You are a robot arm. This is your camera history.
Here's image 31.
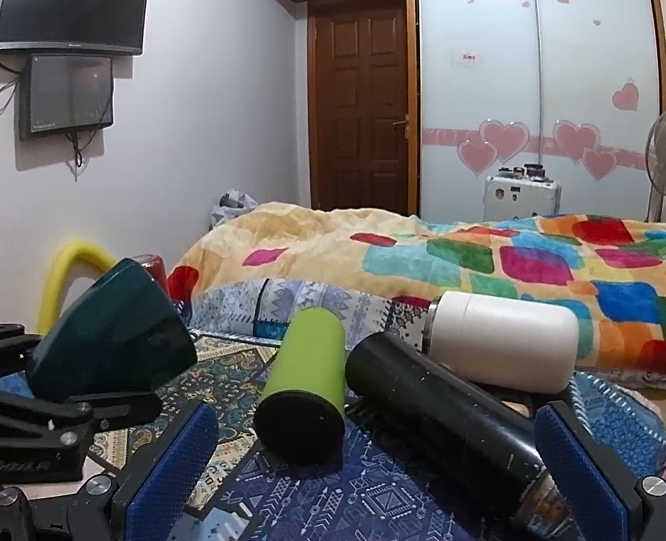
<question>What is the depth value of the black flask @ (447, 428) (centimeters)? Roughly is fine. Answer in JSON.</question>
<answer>{"value_cm": 21}</answer>
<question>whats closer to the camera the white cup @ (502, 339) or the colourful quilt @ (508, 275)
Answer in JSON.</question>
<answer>{"value": "white cup"}</answer>
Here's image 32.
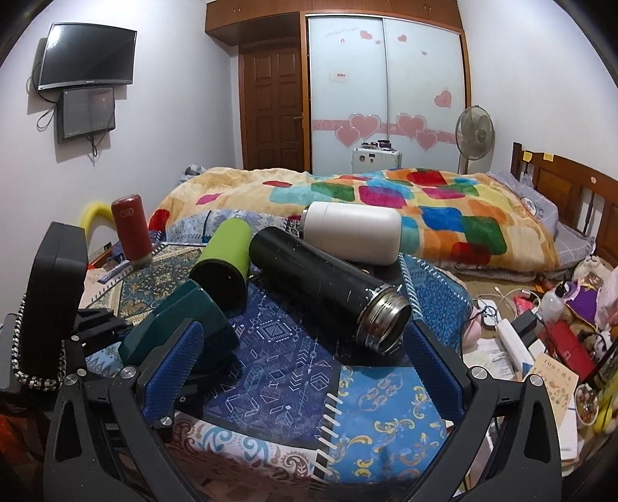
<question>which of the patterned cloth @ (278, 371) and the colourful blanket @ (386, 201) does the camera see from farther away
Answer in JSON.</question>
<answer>{"value": "colourful blanket"}</answer>
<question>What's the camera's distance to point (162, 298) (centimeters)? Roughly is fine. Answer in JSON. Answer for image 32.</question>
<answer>{"value_cm": 28}</answer>
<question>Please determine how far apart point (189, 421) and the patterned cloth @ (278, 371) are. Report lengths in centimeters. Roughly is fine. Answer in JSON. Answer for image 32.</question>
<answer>{"value_cm": 9}</answer>
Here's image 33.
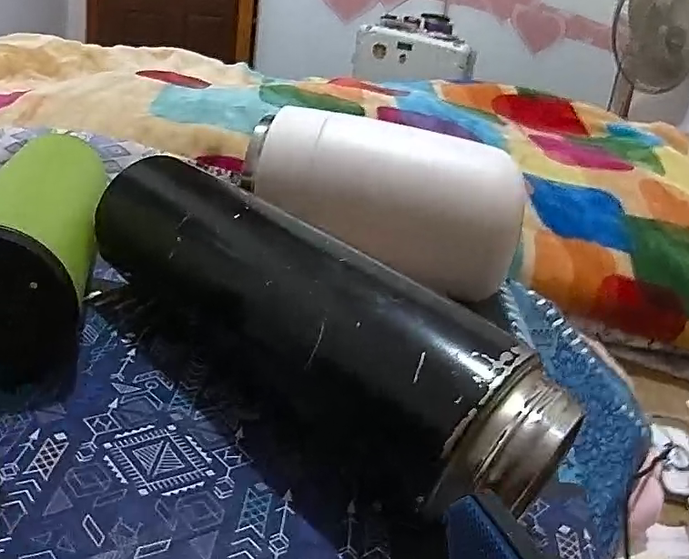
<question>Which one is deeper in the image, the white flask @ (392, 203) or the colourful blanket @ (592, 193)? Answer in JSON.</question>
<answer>{"value": "colourful blanket"}</answer>
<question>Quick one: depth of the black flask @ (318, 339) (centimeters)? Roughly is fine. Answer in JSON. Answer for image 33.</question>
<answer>{"value_cm": 16}</answer>
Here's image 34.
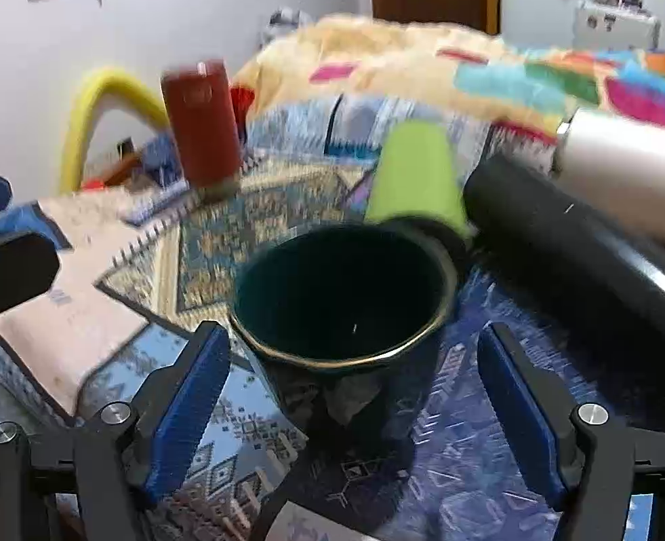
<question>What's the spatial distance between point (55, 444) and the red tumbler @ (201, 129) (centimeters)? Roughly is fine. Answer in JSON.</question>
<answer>{"value_cm": 31}</answer>
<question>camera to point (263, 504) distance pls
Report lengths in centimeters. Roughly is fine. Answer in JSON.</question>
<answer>{"value_cm": 16}</answer>
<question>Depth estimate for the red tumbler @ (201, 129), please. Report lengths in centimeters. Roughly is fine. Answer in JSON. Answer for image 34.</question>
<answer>{"value_cm": 33}</answer>
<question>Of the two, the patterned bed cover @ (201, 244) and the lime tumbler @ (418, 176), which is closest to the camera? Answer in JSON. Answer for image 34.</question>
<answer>{"value": "lime tumbler"}</answer>
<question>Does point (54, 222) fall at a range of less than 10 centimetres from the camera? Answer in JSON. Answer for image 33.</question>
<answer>{"value": false}</answer>
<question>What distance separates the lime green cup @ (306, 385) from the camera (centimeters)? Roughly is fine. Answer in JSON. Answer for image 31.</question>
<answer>{"value_cm": 25}</answer>
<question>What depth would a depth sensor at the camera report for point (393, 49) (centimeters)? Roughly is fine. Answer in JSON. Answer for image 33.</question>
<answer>{"value_cm": 166}</answer>
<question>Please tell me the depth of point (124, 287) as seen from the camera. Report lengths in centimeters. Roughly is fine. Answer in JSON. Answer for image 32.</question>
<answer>{"value_cm": 30}</answer>
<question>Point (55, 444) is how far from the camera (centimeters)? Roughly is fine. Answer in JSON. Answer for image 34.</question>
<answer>{"value_cm": 7}</answer>
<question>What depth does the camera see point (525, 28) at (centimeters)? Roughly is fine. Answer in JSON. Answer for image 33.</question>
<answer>{"value_cm": 191}</answer>
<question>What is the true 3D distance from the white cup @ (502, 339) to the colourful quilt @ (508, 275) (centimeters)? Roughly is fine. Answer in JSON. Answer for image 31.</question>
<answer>{"value_cm": 45}</answer>
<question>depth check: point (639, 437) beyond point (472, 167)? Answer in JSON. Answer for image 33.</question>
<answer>{"value": true}</answer>
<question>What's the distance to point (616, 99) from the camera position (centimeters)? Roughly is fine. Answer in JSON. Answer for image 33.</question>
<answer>{"value_cm": 176}</answer>
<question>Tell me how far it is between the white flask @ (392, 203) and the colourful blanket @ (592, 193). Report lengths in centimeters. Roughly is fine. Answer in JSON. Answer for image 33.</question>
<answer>{"value_cm": 57}</answer>
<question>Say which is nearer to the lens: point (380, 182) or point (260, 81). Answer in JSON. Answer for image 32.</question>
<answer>{"value": "point (380, 182)"}</answer>
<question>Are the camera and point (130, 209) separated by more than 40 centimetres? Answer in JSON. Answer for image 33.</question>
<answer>{"value": false}</answer>
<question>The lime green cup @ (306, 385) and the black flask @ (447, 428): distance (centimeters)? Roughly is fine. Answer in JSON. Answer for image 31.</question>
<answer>{"value_cm": 10}</answer>
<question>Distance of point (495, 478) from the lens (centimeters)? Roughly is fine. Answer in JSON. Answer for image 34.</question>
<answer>{"value_cm": 16}</answer>
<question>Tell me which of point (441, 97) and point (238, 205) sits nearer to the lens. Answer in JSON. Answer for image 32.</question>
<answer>{"value": "point (238, 205)"}</answer>
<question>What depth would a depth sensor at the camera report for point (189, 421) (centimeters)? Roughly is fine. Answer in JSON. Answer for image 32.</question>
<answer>{"value_cm": 13}</answer>
